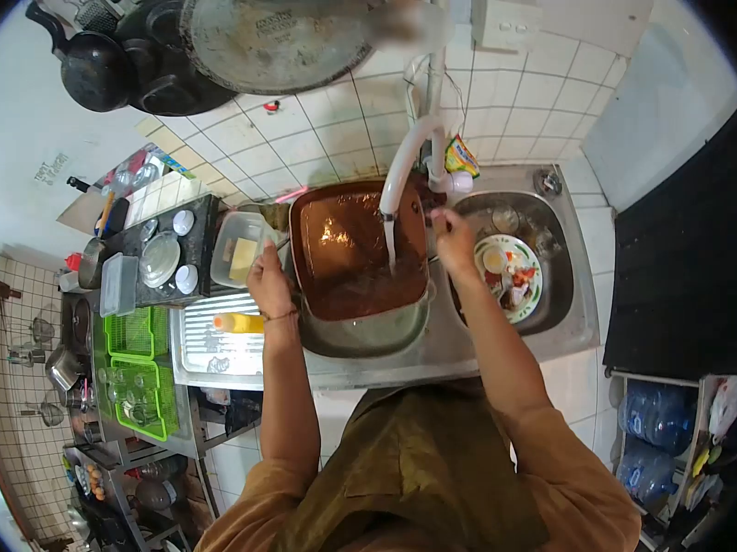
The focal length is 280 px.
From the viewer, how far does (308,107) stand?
0.428 metres

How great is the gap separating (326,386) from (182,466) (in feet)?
4.847

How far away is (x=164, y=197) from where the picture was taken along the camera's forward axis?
2.330 feet

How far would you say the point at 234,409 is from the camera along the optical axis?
0.737m

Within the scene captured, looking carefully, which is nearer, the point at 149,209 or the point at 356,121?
the point at 356,121

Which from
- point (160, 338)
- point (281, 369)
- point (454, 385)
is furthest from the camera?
point (160, 338)

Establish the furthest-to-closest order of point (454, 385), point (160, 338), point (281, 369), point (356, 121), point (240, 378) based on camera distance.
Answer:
point (160, 338)
point (240, 378)
point (454, 385)
point (356, 121)
point (281, 369)

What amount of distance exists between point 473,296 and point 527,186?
1.426 feet

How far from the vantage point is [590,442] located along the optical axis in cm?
98.6

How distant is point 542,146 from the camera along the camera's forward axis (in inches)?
22.03

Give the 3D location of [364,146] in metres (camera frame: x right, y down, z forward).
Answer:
(-0.007, -0.278, 0.568)

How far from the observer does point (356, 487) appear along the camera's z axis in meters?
0.245

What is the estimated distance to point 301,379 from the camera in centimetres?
37.8

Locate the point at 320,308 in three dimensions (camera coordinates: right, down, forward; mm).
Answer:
(-92, 63, 536)

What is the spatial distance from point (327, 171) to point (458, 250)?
1.257 ft

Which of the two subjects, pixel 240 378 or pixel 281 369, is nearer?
pixel 281 369

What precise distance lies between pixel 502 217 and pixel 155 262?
918 mm

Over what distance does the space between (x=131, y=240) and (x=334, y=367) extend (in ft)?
2.409

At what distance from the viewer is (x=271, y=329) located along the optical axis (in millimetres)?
376

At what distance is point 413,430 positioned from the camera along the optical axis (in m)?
0.343

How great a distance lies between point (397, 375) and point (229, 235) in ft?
1.696

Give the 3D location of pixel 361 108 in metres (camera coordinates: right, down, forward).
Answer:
(-0.009, -0.306, 0.454)
